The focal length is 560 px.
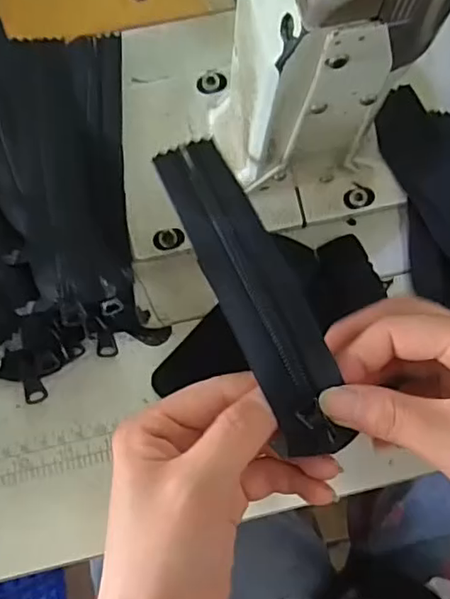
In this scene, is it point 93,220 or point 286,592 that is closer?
point 93,220

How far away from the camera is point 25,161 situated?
324 mm

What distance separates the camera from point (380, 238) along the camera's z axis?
0.332 metres

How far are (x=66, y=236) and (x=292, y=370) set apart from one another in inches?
5.86

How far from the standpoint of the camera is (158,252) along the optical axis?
0.326m

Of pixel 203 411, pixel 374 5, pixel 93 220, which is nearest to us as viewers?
pixel 374 5

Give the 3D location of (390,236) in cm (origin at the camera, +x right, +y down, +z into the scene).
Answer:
(9.8, -3.7, 33.3)

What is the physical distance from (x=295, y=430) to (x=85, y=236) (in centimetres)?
15.9

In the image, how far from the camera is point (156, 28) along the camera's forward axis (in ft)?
1.140

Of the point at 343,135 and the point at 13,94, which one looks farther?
the point at 13,94

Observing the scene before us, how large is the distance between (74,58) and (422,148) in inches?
8.17

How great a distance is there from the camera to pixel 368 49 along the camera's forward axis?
19.5cm

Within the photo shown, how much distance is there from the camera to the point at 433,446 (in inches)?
8.26

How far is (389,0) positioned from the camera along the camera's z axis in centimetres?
17.7

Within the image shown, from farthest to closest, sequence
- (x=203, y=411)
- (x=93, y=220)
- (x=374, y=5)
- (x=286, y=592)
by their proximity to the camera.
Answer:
(x=286, y=592) > (x=93, y=220) > (x=203, y=411) > (x=374, y=5)

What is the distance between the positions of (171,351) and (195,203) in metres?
0.091

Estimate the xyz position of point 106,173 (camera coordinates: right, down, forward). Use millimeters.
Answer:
(-66, -70, 327)

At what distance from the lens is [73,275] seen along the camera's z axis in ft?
0.987

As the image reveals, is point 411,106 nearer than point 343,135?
No

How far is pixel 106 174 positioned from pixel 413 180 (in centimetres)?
17.6

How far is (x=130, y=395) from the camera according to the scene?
0.311m

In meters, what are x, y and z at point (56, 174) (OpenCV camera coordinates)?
(-0.092, -0.068, 0.320)

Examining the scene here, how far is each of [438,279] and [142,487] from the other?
20.2 cm
